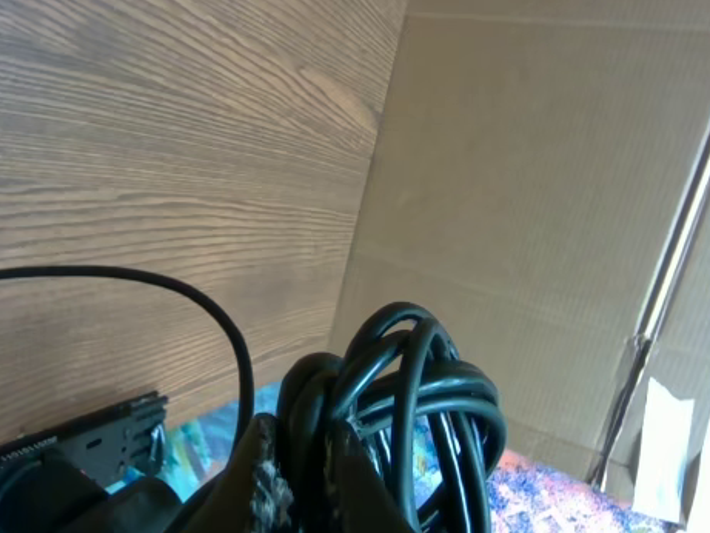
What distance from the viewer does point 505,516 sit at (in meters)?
0.772

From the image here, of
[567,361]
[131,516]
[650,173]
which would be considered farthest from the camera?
[567,361]

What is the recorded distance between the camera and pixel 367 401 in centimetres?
10.4

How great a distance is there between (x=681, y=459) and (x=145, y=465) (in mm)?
655

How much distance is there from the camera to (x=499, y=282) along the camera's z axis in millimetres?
749

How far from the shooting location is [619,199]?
678 mm

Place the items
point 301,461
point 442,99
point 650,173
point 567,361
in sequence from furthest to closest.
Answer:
point 442,99 → point 567,361 → point 650,173 → point 301,461

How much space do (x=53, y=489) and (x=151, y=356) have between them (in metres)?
0.169

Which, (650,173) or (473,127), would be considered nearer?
(650,173)

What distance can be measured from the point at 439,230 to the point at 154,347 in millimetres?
463

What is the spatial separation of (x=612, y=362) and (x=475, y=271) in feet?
0.705

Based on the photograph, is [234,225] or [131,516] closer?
[131,516]

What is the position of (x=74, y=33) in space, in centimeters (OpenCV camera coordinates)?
(-19.3, -16.1, 32.6)

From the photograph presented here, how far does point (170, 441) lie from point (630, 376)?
23.16 inches

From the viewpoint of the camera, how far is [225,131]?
492 mm

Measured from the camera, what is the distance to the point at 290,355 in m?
0.754

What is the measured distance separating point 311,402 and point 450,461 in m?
0.051

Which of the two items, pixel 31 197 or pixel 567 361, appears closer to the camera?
pixel 31 197

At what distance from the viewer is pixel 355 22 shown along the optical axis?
0.653 meters

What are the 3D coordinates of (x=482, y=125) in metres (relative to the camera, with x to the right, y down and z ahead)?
(0.184, -0.205, 0.744)

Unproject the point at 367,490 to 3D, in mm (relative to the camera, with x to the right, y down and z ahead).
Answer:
(1, 30, 66)

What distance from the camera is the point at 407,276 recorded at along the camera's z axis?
0.808 metres

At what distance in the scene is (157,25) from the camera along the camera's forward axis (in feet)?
1.261
